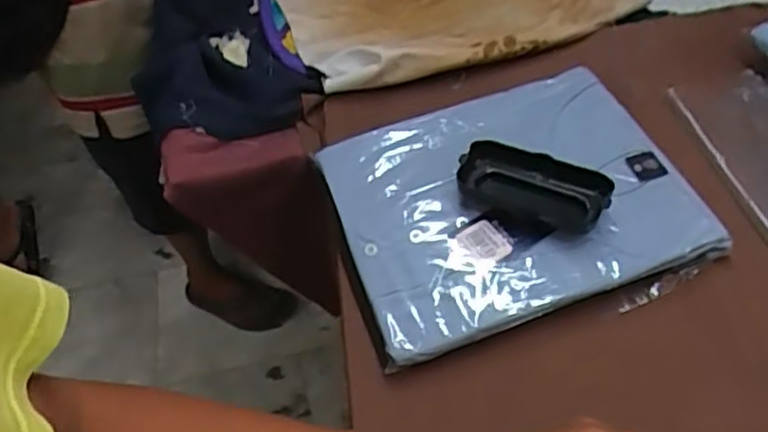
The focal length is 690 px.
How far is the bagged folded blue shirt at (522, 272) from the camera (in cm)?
55.4
